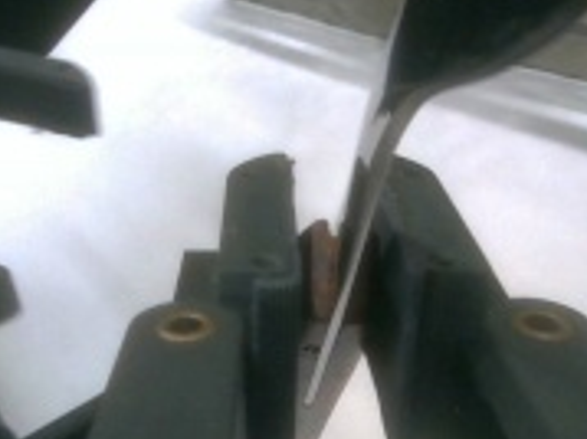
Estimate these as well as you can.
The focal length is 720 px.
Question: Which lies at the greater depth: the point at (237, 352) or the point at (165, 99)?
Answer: point at (165, 99)

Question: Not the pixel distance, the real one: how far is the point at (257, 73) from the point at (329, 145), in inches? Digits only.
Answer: 3.0

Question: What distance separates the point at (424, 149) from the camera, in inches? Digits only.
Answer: 10.6

